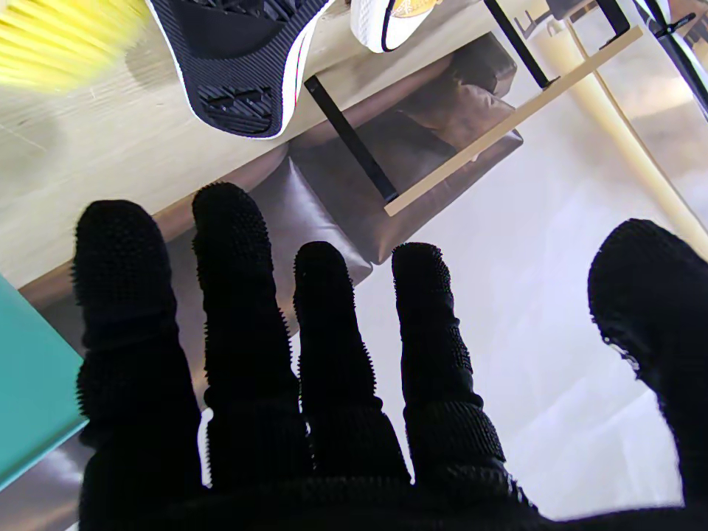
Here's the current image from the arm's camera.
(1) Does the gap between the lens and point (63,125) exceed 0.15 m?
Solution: Yes
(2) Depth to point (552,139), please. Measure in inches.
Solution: 31.1 in
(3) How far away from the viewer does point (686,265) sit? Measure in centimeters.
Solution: 6.8 cm
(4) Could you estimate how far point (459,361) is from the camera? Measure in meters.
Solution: 0.111 m
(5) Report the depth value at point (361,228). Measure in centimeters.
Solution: 59.7 cm
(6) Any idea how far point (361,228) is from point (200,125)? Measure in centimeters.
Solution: 29.6 cm
